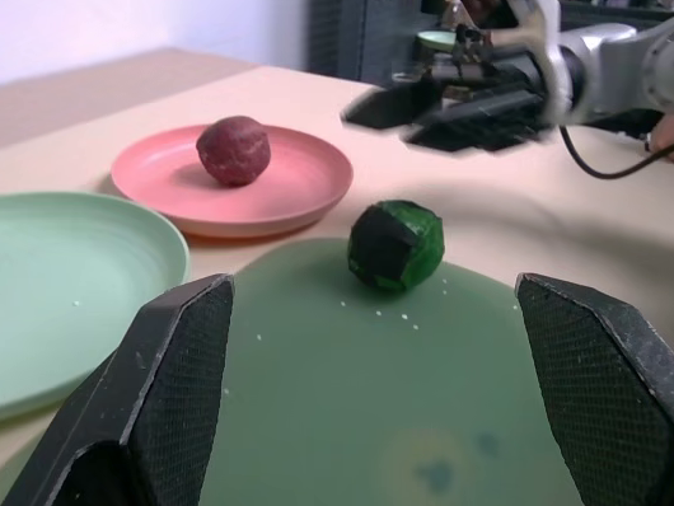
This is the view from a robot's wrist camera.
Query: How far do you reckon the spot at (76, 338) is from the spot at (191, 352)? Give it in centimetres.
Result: 21.4
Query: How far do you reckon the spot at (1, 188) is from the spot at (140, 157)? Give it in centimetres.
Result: 11.0
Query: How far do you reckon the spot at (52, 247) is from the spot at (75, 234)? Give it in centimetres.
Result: 1.7
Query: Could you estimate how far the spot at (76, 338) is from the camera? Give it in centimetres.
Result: 25.7
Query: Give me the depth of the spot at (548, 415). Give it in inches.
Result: 3.6
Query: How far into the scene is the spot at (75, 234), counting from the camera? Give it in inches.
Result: 13.0
